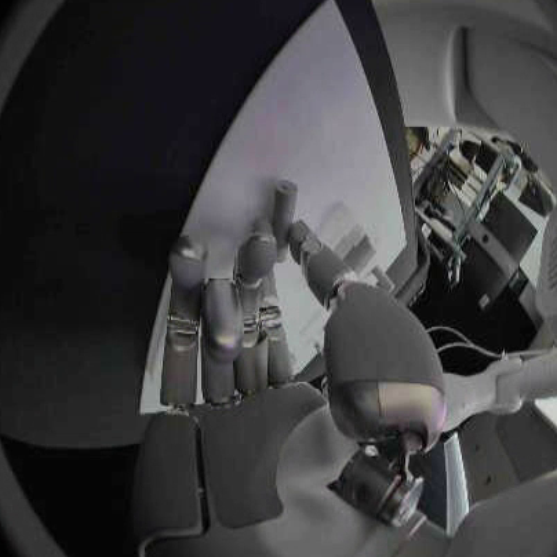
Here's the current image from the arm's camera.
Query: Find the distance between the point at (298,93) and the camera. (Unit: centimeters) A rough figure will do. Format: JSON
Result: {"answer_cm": 8}
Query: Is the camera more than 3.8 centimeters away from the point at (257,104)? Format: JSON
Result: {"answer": true}
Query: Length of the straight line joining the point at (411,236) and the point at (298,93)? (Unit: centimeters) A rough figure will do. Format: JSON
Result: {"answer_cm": 38}
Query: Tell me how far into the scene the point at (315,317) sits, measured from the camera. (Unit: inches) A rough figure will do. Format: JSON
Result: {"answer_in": 11}
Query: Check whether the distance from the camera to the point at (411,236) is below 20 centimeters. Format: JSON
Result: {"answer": false}
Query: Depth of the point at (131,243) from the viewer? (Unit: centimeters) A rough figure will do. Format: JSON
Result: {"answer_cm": 9}
